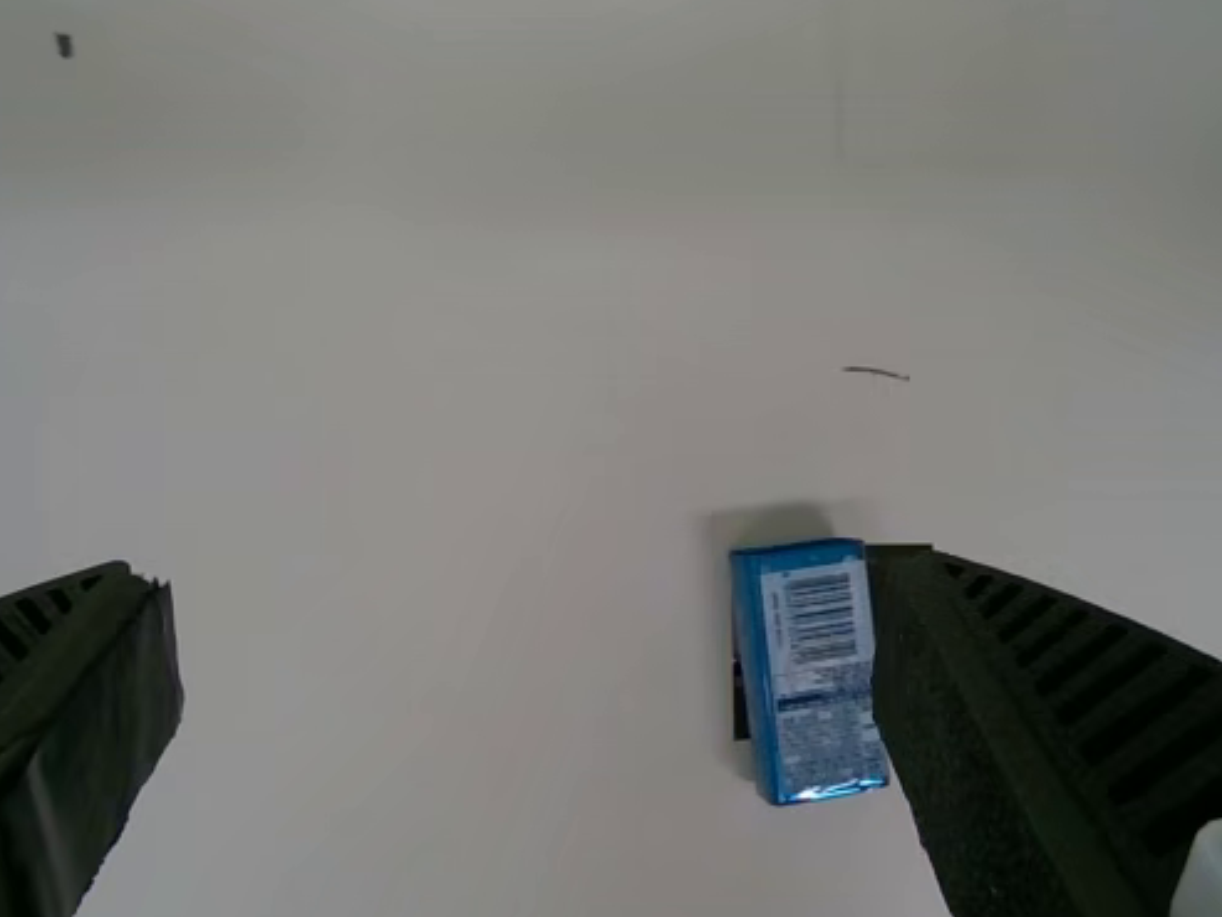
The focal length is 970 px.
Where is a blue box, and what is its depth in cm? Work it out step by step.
Location: (799, 596)
Edges: (793, 546), (825, 799)
Size in pixels = sqrt((825 - 793)^2 + (799 - 546)^2) = 255 px
Physical size ≈ 7.8 cm
Distance = focal length * physical size / size in pixels = 970 * 7.8 / 255 = 29.7 cm
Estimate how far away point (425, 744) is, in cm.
29.0
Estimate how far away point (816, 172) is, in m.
0.310
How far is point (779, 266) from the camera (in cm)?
30.8
